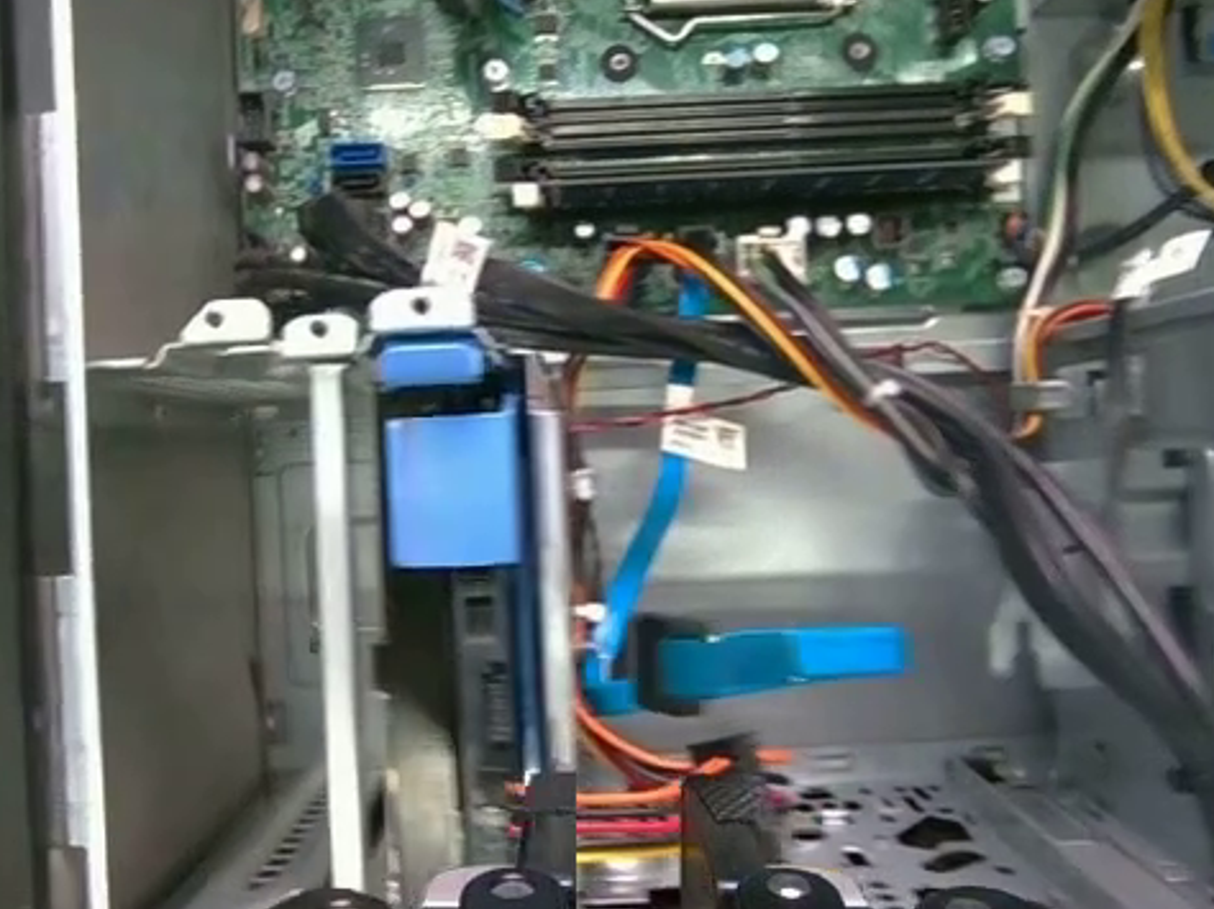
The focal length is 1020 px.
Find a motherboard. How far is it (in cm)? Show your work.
Location: (557, 32)
Endpoints: (239, 56), (1020, 56)
Size in pixels = 1020 - 239 = 781 px
True size ~ 24.5 cm
Distance from the camera = focal length * true size / size in pixels = 1020 * 24.5 / 781 = 32.0 cm
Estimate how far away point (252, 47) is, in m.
0.318
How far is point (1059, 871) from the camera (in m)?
0.242
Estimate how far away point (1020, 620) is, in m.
0.272
